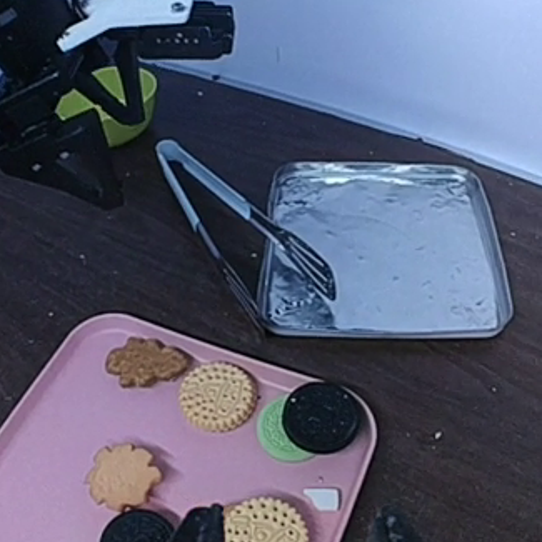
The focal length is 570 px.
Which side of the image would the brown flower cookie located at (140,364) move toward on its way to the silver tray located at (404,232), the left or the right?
right
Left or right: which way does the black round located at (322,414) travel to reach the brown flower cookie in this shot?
left
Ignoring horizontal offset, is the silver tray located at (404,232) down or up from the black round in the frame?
up
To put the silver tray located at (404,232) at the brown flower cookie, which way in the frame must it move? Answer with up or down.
down
